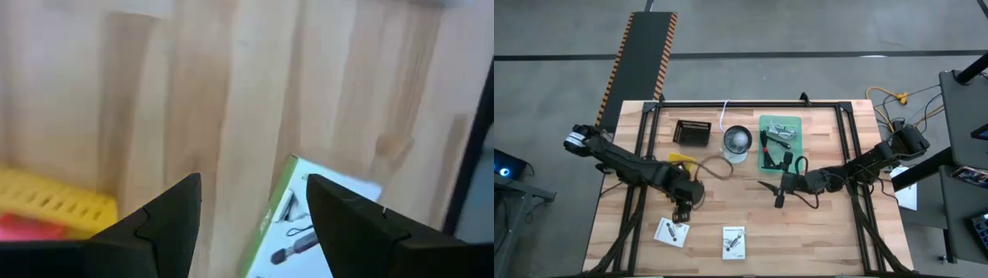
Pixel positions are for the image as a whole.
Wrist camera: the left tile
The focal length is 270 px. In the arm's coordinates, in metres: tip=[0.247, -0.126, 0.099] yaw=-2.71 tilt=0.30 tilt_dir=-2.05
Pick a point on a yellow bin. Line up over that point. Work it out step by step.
Yellow bin: at (38, 208)
Spot straight below the gripper: (207, 135)
Gap right in the image: about -0.124 m
Gap up in the image: about -0.040 m
Image right, in the arm's axes = (cos(yaw), sin(yaw)) = (cos(-2.71), sin(-2.71)) = (-0.908, -0.418)
Image up, in the arm's axes = (-sin(yaw), cos(yaw)) = (0.418, -0.908)
Move = gap right * image right + gap up * image up = -0.124 * (-0.908, -0.418) + (-0.040) * (0.418, -0.908) = (0.096, 0.088) m
Target = tip + move = (0.247, -0.126) + (0.096, 0.088) = (0.343, -0.038) m
Distance to move = sqrt(0.096^2 + 0.088^2) = 0.130 m
Already lined up (within 0.02 m)? 0.130 >= 0.02, so no
